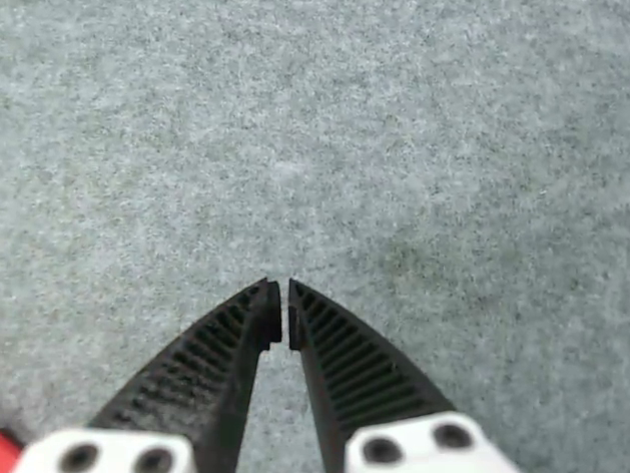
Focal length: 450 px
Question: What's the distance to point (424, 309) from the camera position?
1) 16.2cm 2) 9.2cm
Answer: 1

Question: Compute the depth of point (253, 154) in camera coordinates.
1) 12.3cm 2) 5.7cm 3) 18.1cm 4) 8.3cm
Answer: 3

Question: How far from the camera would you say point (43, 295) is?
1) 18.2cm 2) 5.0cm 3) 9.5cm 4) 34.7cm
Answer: 1

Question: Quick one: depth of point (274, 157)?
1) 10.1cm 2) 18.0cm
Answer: 2

